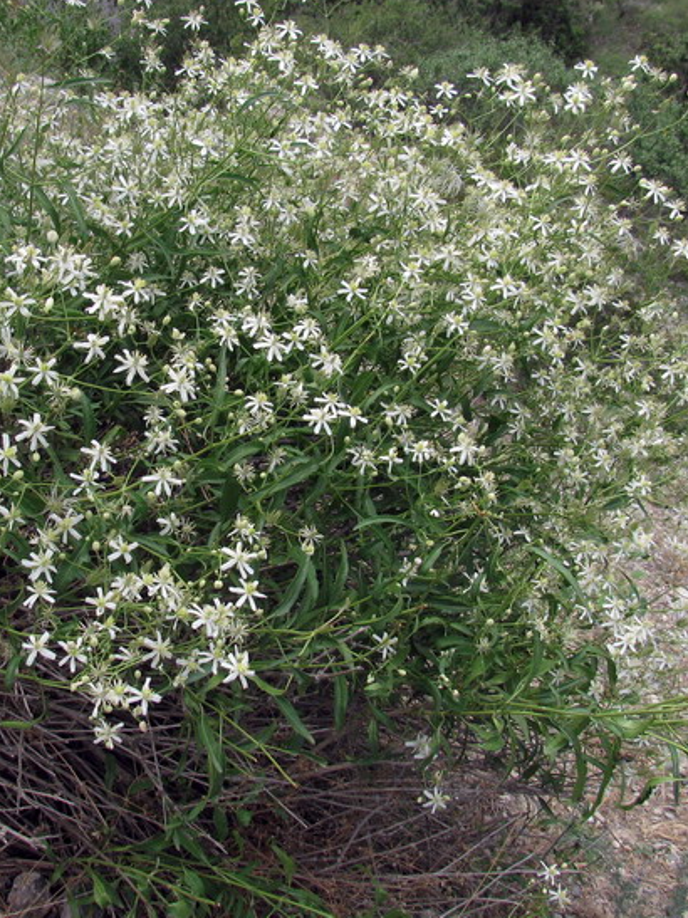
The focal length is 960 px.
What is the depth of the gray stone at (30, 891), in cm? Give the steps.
Endpoints: (25, 870), (25, 917)
Real size ≈ 11.8 cm
Size in pixels = 917 - 870 = 47 px
Depth = focal length · real size / size in pixels = 960 · 11.8 / 47 = 241.0 cm
